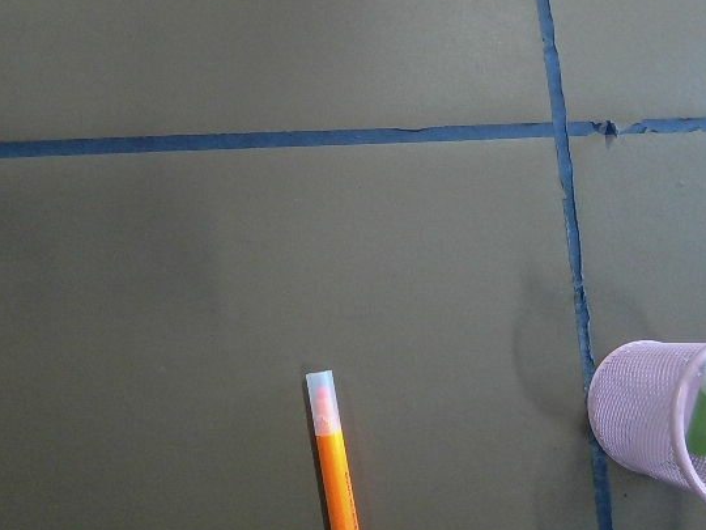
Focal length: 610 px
Question: Depth to the orange pen near column 336, row 487, please. Round it.
Answer: ~35 cm

Question: From the camera, how far is point column 514, row 25? Round it.
Answer: ~41 cm

Question: Checking: how far is point column 488, row 141 from my camera right now? Round it.
Answer: ~39 cm

Question: What depth does the camera see point column 67, row 217 at? Round it.
Answer: ~37 cm

Question: I want to know how far point column 175, row 444 is from the camera. Round it.
Answer: ~36 cm

